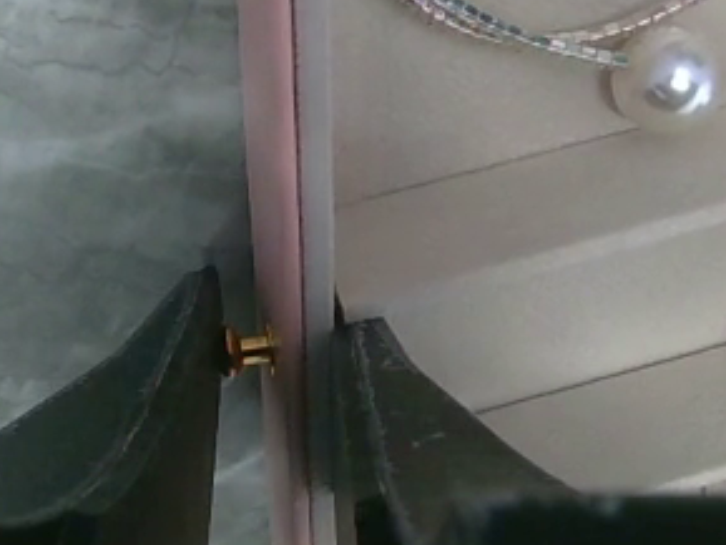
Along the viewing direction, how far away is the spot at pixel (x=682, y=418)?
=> 18.4 cm
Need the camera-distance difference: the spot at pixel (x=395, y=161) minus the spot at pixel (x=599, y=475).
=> -2.4 cm
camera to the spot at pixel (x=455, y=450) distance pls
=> 8.6 cm
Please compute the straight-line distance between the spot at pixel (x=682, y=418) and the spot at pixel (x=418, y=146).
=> 7.4 cm
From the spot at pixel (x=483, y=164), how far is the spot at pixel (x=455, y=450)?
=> 8.0 cm
